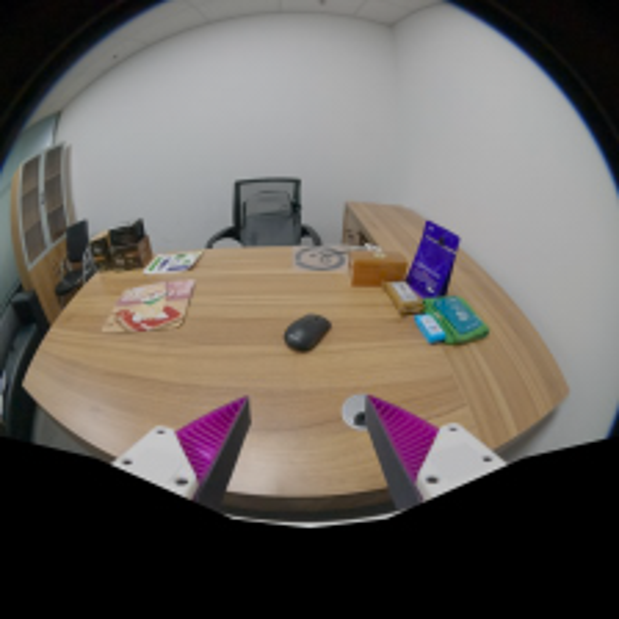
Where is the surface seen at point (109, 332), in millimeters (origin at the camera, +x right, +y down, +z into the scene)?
(-508, 62, 446)

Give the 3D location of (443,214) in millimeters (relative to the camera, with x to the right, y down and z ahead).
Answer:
(743, -524, 1122)

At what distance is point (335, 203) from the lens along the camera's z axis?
71.39 inches

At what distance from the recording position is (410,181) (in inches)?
56.03

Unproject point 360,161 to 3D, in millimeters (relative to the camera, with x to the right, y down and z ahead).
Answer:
(393, -1139, 1600)

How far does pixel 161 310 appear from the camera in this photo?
20.70 inches

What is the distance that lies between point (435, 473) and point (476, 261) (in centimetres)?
114.0

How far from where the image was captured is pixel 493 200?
2.355 feet

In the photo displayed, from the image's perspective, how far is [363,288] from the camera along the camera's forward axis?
2.088 ft

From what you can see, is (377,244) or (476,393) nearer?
(476,393)

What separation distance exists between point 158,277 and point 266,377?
0.520 m

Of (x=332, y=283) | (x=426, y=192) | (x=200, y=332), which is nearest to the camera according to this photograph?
(x=200, y=332)

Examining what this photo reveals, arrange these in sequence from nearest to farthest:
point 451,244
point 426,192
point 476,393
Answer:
point 476,393 < point 451,244 < point 426,192

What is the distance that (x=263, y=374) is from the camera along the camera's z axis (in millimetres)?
409

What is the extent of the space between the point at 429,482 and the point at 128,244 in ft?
3.058

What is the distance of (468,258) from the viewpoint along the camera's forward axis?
88.0 centimetres

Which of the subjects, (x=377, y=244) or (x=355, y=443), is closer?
(x=355, y=443)

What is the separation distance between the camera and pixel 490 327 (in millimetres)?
527

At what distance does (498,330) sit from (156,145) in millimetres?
2409

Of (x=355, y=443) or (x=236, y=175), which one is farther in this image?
(x=236, y=175)

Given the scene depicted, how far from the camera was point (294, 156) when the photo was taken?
1.560 meters

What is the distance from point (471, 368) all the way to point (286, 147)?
70.80 inches

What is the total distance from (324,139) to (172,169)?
123.8 cm
